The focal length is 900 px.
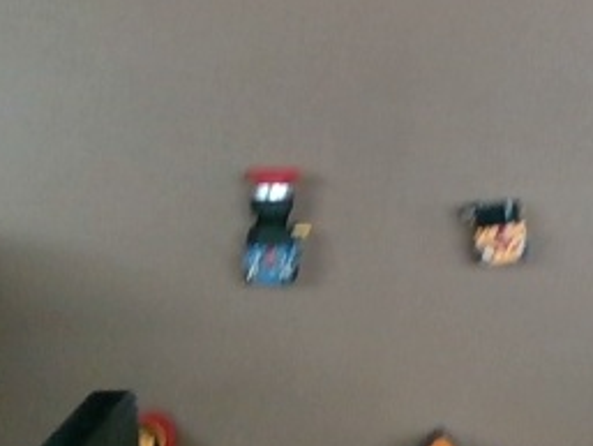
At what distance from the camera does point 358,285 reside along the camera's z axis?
2.132ft

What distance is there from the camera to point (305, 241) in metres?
0.655

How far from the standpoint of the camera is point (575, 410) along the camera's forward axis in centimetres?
62.9

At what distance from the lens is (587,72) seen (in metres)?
0.621

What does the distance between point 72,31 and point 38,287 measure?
0.183 m

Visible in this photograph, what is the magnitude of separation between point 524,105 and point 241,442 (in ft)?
1.019

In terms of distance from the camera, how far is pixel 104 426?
0.495ft

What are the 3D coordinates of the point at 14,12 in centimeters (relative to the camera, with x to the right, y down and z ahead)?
(-20.0, -15.3, 68.2)

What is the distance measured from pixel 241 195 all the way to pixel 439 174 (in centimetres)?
14.2

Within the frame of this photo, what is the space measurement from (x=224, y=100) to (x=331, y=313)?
0.170 meters

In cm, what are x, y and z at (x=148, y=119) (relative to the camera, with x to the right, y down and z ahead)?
(-10.3, -7.6, 67.0)

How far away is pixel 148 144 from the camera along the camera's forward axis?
0.670 m

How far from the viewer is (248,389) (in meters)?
0.663

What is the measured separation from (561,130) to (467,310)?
146 millimetres

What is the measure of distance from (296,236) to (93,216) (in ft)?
0.484

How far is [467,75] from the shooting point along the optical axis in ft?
2.082

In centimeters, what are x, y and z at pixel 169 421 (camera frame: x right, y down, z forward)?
(-8.4, 13.6, 67.2)

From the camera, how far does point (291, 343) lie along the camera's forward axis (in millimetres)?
658
